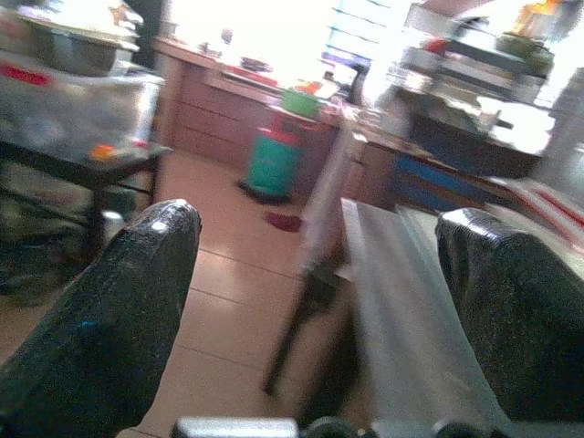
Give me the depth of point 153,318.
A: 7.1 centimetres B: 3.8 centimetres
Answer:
A: 7.1 centimetres
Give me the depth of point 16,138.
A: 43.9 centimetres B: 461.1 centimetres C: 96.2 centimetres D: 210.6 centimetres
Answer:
C: 96.2 centimetres
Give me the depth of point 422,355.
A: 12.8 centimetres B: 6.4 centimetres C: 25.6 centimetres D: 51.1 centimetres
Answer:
C: 25.6 centimetres
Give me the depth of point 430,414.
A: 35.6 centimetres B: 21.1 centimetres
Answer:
B: 21.1 centimetres
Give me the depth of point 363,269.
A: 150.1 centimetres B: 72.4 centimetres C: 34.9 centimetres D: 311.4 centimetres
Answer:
C: 34.9 centimetres
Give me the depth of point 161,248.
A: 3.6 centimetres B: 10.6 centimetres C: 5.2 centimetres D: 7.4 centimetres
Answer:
D: 7.4 centimetres
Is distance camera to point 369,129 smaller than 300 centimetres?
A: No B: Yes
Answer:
B: Yes
